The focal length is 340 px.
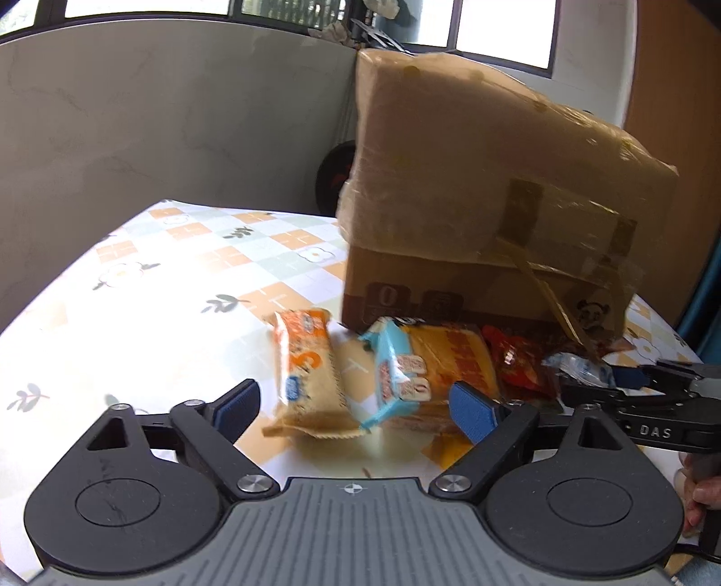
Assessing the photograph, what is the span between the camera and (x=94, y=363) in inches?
7.32

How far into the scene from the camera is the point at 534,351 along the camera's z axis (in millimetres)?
248

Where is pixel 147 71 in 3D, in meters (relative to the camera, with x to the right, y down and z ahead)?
(-0.627, -0.651, 0.625)

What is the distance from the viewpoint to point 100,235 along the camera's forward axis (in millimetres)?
741

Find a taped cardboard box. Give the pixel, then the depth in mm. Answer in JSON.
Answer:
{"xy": [491, 198], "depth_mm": 204}

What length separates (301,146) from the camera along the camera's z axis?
4.057 feet

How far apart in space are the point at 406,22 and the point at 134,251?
160.1 cm

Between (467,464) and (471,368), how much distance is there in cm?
14.1

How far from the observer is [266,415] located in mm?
190

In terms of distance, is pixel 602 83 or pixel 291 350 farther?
pixel 602 83

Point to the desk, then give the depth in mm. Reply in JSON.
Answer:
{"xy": [149, 306], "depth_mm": 253}

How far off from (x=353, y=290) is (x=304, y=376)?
85mm

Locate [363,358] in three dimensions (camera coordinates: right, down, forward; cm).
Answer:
(-0.3, 4.4, 24.7)

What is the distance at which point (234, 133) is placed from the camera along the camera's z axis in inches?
38.31

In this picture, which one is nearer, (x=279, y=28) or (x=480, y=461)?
(x=480, y=461)

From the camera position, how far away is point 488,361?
0.684 ft

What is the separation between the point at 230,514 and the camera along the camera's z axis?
0.048 metres

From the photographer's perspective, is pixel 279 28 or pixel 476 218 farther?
pixel 279 28

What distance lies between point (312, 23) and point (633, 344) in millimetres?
1687

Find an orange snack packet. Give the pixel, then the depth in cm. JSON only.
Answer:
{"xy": [306, 368], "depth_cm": 19.5}
